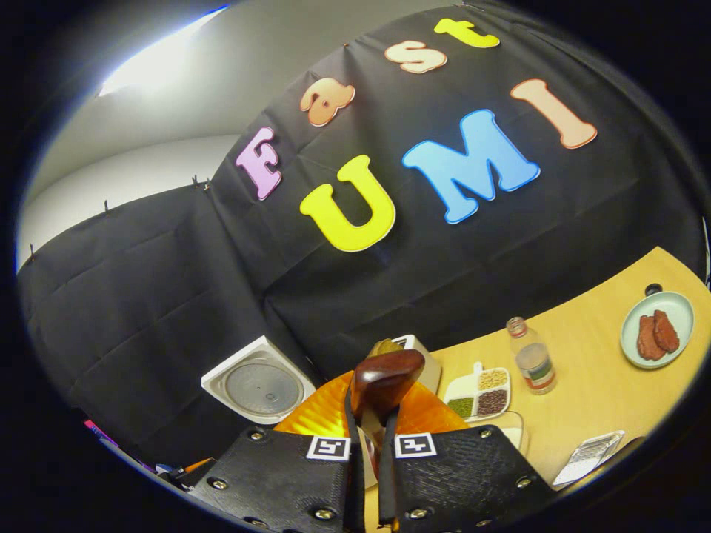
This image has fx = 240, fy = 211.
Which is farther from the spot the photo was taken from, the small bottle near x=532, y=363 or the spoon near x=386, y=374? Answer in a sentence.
I'd go with the small bottle.
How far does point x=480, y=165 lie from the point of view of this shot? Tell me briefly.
0.547 m.
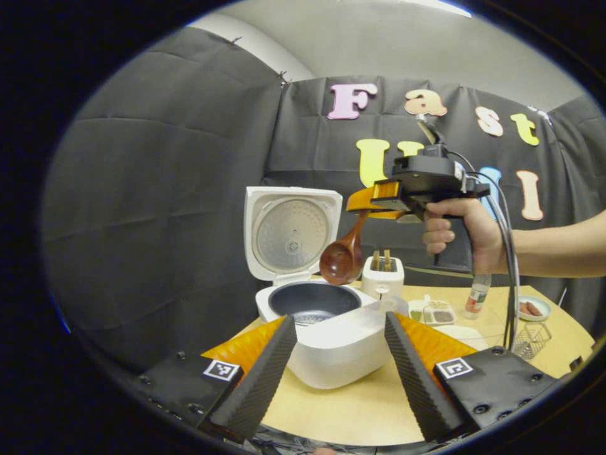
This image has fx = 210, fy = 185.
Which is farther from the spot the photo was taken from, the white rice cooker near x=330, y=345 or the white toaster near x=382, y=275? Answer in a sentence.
I'd go with the white toaster.
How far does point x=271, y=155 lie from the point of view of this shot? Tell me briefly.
1.110 m.
